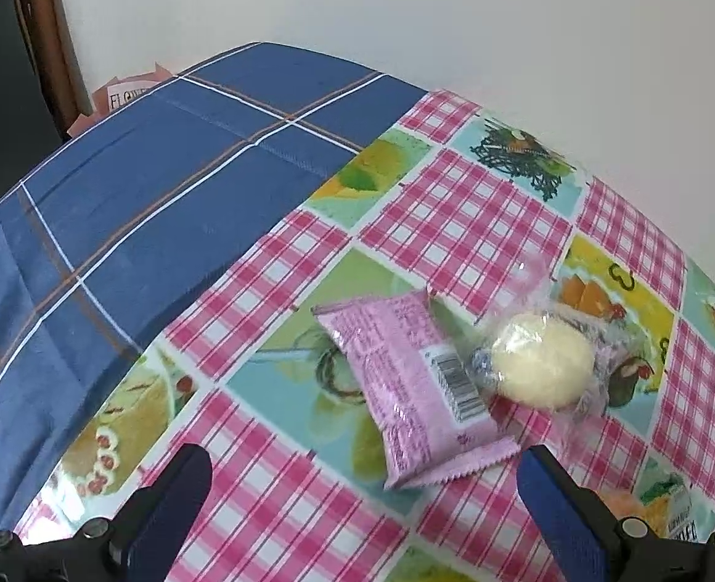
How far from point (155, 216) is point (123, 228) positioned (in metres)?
0.027

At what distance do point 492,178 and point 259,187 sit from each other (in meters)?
0.181

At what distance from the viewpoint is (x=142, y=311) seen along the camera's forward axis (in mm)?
204

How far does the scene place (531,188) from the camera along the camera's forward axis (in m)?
0.280

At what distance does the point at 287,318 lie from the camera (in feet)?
0.695

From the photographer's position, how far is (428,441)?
0.147m

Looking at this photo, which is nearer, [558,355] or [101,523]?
[101,523]

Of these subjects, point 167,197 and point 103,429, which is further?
point 167,197

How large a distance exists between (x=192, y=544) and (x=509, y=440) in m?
0.162

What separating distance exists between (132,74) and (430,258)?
28.11 inches

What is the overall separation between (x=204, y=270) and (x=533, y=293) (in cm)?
21.3

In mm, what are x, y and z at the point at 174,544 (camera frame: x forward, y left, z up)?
(70, 46, -61)

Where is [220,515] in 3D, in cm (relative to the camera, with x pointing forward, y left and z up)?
(15.0, 6.7, -10.5)

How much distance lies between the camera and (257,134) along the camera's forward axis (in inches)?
12.07

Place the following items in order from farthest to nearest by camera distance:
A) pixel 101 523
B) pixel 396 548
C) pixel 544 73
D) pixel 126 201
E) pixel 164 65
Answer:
pixel 164 65 > pixel 544 73 > pixel 126 201 > pixel 396 548 > pixel 101 523

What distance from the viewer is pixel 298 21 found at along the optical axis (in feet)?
1.299

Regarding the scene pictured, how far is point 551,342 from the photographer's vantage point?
0.166 meters

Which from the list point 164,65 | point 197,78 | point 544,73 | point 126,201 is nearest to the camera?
point 126,201

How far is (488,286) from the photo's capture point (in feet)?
0.765

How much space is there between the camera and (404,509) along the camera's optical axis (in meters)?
0.160

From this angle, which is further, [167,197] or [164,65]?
[164,65]

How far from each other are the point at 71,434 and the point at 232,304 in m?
0.126

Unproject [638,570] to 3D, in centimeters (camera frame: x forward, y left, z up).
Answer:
(4.2, -5.5, -5.1)
